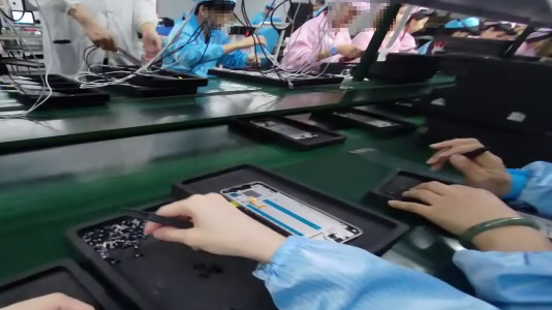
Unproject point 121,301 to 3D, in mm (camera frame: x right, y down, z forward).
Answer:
(-119, 154, 217)

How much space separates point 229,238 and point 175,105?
0.973m

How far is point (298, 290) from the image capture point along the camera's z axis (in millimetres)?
235

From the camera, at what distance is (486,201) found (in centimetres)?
47.6

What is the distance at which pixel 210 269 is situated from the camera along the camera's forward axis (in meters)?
0.293

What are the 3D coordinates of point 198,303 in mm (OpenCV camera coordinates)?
(-60, 165, 245)

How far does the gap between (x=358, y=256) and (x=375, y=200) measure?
293 millimetres

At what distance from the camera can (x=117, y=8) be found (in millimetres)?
1375

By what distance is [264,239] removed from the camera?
275 millimetres

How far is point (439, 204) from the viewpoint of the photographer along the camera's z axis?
493 millimetres

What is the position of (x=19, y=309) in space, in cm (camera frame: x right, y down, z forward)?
(-13.8, 11.1, 13.1)

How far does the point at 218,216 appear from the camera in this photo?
28.8cm

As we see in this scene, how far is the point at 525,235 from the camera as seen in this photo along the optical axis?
0.403 metres

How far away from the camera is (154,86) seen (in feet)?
3.520
